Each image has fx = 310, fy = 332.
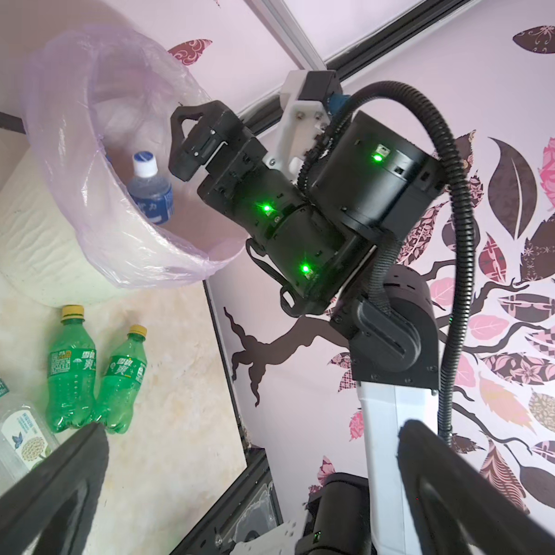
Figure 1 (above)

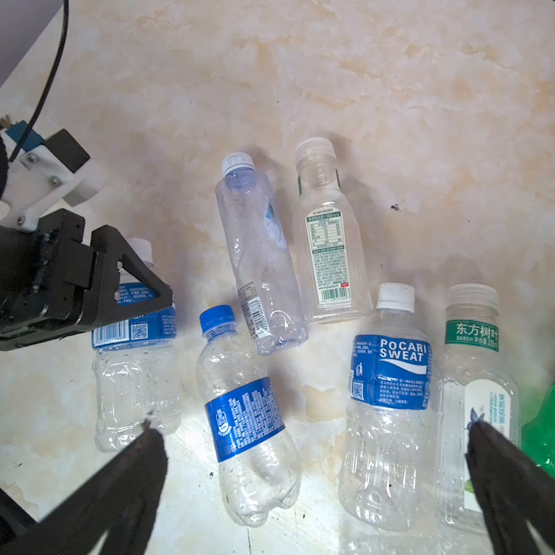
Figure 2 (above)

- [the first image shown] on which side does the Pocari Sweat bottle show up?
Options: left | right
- left
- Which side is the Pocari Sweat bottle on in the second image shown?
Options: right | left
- right
